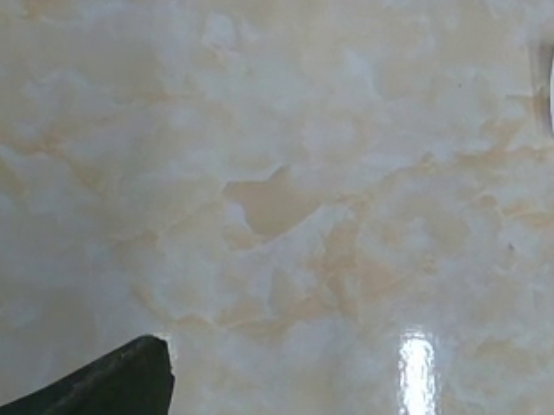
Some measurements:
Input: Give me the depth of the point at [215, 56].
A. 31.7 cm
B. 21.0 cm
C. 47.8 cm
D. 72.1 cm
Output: A
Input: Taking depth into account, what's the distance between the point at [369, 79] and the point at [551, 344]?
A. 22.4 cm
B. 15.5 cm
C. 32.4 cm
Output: B
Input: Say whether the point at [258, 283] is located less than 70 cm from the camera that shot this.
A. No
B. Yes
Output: B
